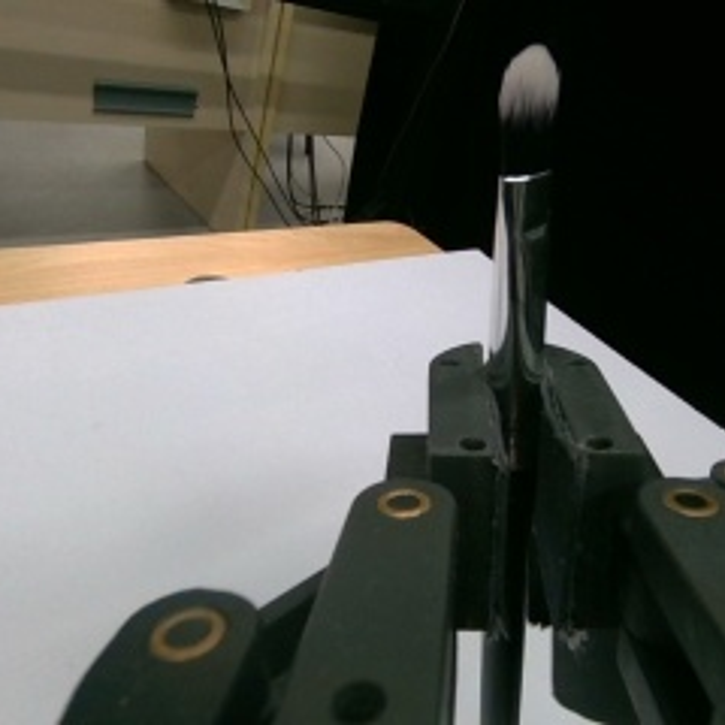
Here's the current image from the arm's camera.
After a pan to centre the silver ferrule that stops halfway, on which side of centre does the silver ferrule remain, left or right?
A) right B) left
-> A
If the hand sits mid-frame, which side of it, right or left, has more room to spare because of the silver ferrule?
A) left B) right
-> A
